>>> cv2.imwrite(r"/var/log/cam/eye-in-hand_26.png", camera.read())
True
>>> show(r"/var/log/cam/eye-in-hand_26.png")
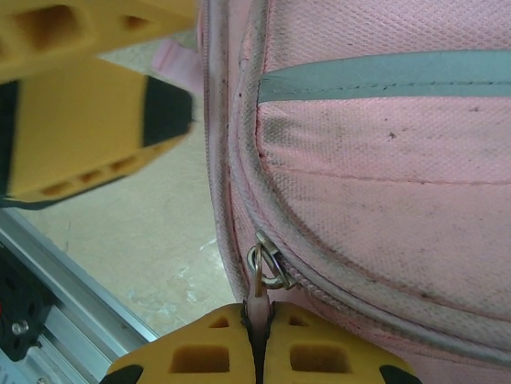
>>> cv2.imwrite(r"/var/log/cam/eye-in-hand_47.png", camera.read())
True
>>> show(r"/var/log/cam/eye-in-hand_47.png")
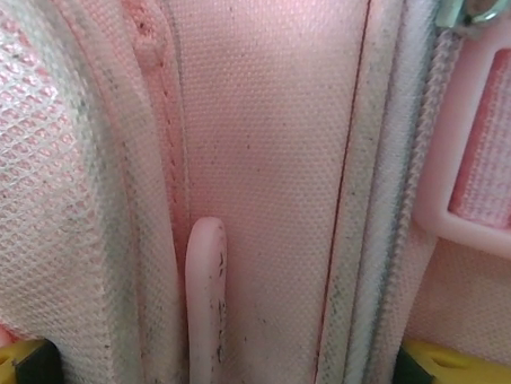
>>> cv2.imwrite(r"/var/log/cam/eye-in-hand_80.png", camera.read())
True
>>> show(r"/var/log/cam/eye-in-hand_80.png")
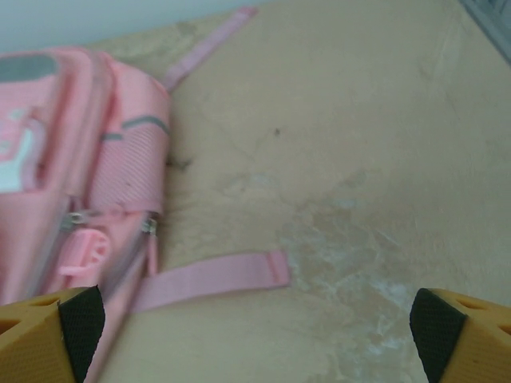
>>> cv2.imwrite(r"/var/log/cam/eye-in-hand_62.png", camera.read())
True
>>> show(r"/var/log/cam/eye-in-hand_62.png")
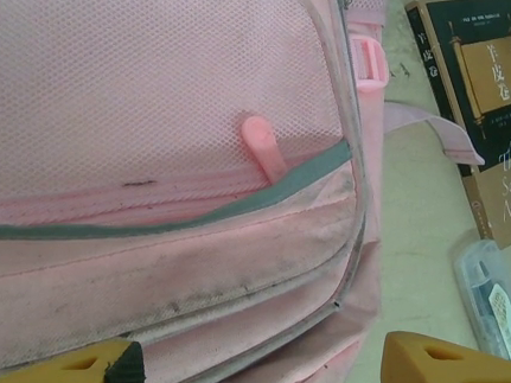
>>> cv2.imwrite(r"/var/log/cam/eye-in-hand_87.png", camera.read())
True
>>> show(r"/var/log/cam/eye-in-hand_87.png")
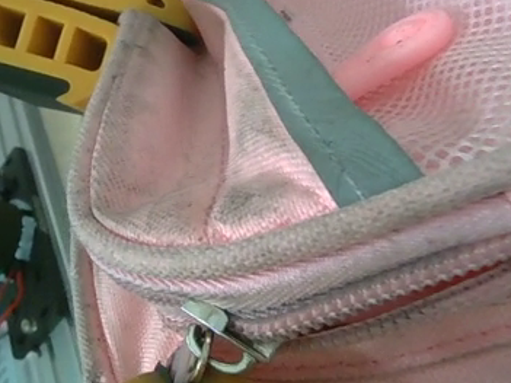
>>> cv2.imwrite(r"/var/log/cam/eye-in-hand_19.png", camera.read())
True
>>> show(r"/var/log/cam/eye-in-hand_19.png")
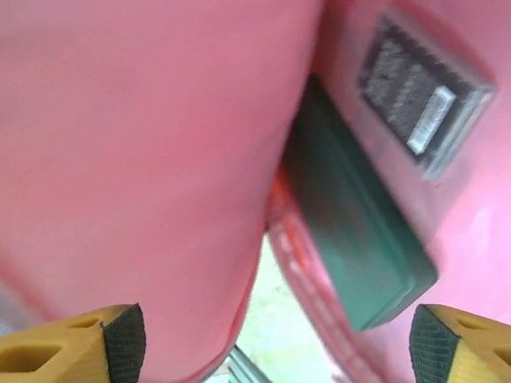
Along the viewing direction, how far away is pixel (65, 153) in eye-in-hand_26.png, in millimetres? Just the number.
117
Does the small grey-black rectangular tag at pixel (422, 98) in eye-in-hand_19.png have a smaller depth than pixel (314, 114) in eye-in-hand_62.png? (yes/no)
Yes
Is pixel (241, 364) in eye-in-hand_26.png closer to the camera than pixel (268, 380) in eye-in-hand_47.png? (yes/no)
Yes
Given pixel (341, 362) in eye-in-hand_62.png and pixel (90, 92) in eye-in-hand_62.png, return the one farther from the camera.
pixel (341, 362) in eye-in-hand_62.png
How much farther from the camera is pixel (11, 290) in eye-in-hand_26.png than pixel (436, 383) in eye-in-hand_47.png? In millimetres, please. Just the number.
241
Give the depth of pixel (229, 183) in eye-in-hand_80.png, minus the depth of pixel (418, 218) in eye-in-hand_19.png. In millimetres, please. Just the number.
63
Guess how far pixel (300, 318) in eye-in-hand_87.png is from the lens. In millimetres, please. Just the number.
81
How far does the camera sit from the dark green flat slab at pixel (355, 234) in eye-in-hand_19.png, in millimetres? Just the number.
240
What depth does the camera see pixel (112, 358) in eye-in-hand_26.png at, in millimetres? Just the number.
280
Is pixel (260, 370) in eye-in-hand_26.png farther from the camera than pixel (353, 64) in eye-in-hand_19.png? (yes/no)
No
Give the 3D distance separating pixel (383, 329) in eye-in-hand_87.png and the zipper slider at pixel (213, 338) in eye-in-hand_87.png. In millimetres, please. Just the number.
26
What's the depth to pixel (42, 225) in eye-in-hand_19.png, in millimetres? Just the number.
134
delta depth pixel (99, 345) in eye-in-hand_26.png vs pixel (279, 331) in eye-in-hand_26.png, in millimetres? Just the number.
210
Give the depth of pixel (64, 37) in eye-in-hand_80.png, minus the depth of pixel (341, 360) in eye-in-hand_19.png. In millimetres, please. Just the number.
263
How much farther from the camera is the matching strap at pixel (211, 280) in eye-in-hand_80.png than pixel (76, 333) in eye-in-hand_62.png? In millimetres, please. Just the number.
87
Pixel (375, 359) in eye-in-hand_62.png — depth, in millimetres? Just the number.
294
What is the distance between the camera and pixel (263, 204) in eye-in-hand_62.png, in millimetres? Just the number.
188
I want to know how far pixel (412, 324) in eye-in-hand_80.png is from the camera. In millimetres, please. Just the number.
94
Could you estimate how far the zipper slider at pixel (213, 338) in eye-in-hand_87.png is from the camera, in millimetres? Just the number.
84
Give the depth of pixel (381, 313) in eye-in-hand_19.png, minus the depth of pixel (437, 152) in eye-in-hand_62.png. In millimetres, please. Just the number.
-139
